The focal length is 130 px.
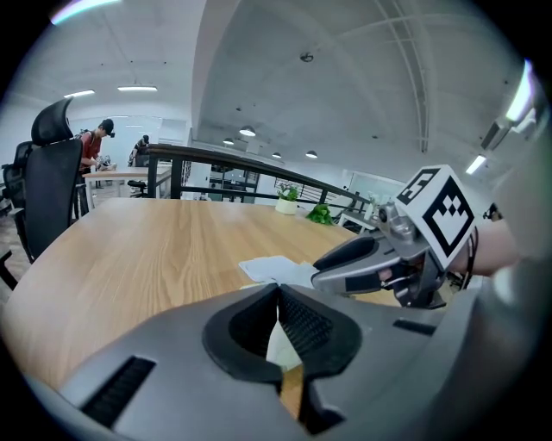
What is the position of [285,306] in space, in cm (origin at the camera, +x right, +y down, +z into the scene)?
(0.8, 6.6, 9.0)

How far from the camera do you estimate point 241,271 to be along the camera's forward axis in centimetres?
24.7

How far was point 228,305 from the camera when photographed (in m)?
0.063

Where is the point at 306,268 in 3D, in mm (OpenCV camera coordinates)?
(46, 71, 184)

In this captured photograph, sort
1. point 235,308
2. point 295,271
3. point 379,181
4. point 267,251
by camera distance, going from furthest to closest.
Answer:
point 379,181, point 267,251, point 295,271, point 235,308

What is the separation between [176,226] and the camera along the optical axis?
1.081ft

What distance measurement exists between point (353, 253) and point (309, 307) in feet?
0.460

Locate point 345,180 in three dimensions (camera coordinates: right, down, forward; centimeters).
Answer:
(348.4, -201.4, 590.9)

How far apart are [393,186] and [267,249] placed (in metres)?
6.813

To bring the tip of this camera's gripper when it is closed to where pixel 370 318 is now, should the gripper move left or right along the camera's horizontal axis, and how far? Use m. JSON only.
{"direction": "right", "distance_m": 0.037}

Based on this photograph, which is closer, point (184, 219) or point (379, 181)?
point (184, 219)

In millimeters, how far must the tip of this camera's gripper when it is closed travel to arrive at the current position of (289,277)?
63

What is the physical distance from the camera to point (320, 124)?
4029 millimetres

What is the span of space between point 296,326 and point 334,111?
16.402ft

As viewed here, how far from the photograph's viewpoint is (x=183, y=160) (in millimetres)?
627

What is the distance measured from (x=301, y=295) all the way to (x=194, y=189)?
89.2 cm

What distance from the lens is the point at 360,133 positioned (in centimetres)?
382.2

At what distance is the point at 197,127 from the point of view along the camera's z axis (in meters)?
3.484

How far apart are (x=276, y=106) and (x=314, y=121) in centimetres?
145.3

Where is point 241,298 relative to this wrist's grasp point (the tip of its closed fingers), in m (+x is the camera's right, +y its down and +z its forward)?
(-0.030, -0.004, -0.036)

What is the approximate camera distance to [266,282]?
6.18 inches

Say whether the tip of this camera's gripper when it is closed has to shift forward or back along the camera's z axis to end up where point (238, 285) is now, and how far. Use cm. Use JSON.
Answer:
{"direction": "forward", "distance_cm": 10.3}

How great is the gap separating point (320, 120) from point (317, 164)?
2864 millimetres

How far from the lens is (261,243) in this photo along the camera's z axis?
14.64 inches

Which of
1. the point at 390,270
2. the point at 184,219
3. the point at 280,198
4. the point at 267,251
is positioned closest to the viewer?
the point at 390,270

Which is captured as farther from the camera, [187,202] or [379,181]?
[379,181]

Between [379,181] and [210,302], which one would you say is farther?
[379,181]
